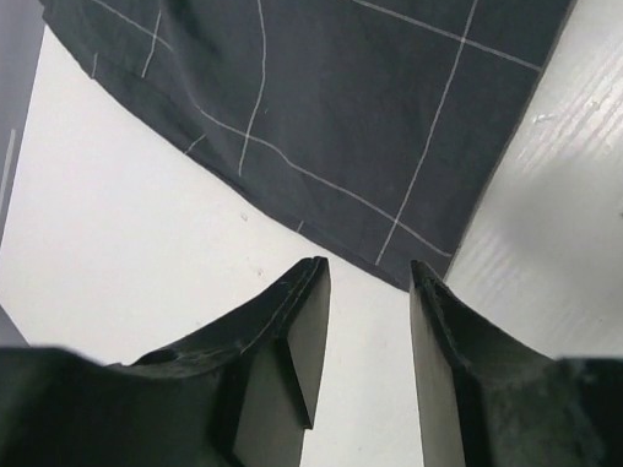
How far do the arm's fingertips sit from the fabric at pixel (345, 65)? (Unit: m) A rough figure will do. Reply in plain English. roughly 0.12m
